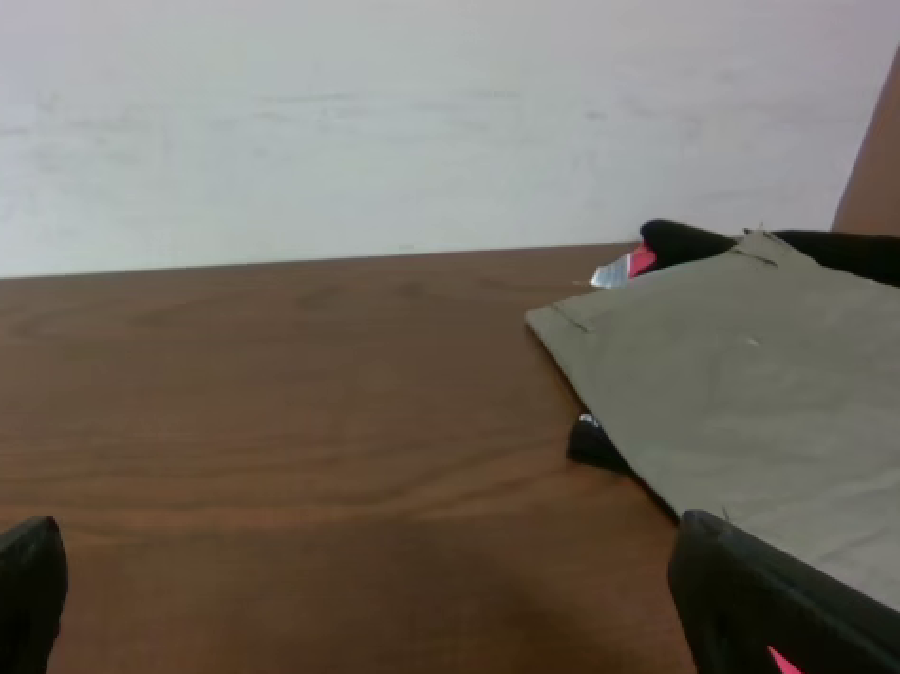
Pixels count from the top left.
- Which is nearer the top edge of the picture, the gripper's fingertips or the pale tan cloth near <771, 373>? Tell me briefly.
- The pale tan cloth near <771, 373> is nearer the top of the picture than the gripper's fingertips.
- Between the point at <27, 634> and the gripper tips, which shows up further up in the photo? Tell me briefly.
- The gripper tips are further up in the photo.
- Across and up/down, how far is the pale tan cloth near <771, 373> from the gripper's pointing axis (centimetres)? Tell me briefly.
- Go 25.0 centimetres to the right and 10.4 centimetres down.
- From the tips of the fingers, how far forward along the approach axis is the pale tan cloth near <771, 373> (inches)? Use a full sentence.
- The approach depth from the fingertips to the pale tan cloth near <771, 373> is about 10.4 inches.
